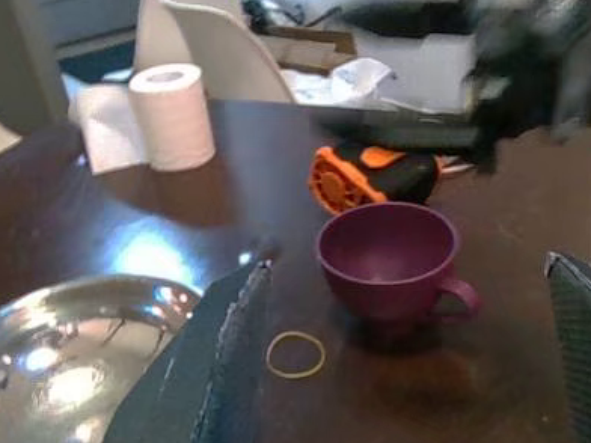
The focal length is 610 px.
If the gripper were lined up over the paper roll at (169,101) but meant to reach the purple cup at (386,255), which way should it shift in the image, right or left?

Right.

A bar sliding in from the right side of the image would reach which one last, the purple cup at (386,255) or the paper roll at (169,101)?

The paper roll.

